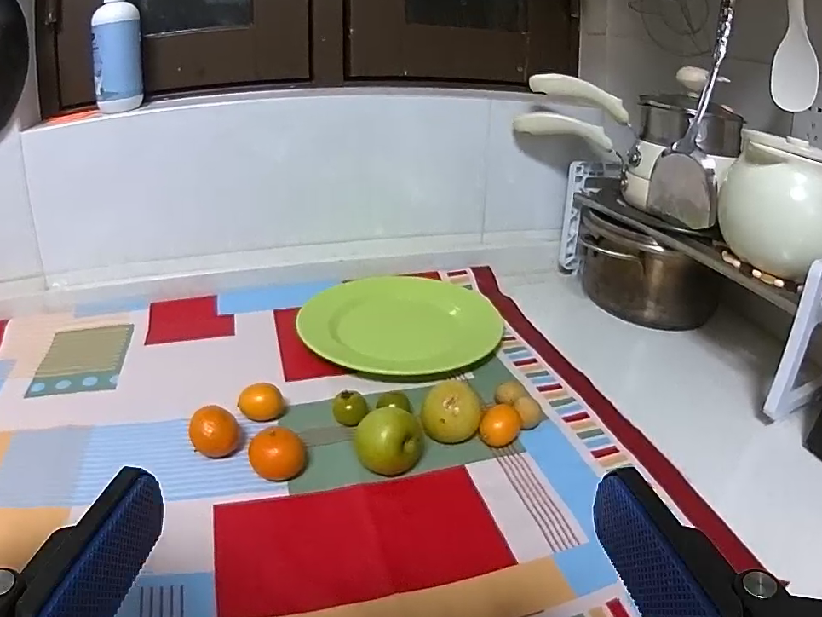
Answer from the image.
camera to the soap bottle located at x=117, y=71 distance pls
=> 20.0 in
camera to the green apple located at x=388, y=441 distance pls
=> 14.2 in
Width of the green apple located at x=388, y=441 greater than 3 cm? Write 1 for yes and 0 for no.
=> 1
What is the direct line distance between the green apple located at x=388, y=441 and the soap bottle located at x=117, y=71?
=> 19.8 in
